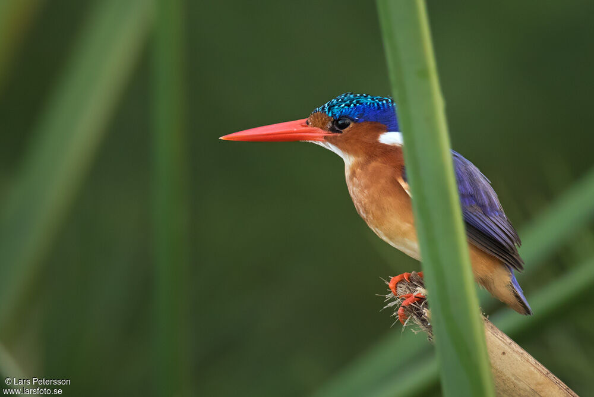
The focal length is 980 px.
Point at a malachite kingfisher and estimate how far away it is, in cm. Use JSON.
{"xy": [391, 190], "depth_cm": 33.2}
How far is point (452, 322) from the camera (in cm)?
23.5
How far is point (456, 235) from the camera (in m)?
0.233
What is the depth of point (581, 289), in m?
0.340
